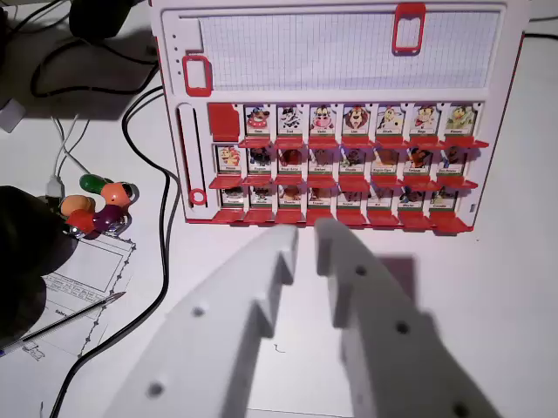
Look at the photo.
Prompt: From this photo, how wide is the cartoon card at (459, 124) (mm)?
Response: about 24 mm

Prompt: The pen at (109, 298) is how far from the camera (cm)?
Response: about 31.8 cm

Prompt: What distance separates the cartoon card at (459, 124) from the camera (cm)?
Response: about 27.4 cm

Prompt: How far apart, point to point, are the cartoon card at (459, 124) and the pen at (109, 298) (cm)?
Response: about 38.5 cm

